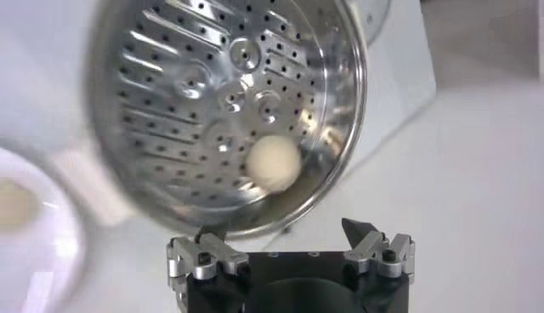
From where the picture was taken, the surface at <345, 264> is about 15 cm away.
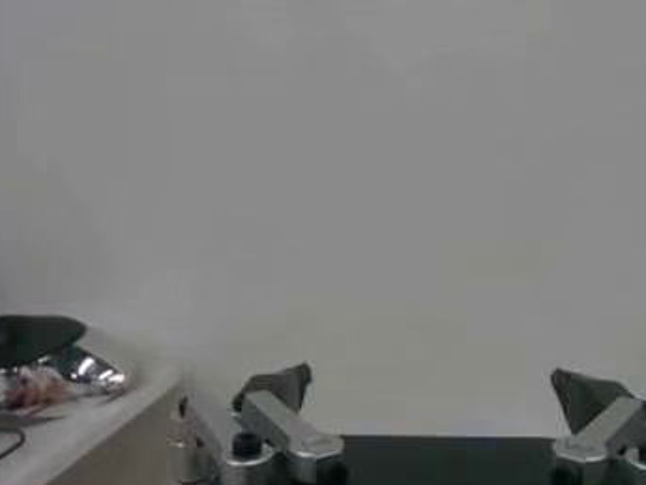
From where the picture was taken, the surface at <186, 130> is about 69 cm away.
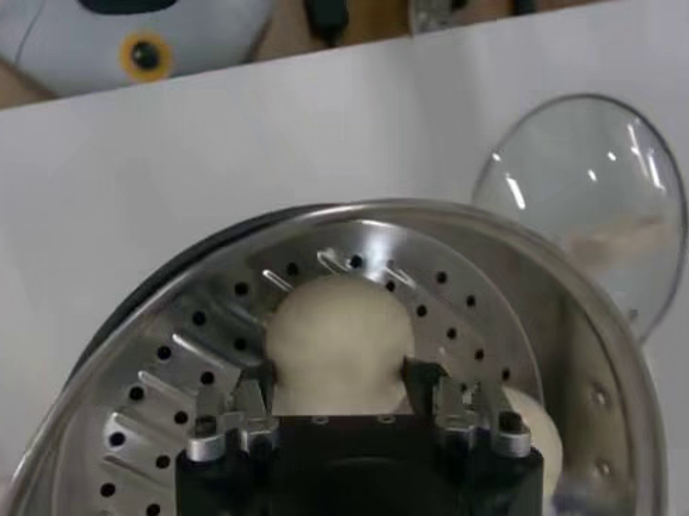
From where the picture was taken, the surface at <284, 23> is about 103 cm away.
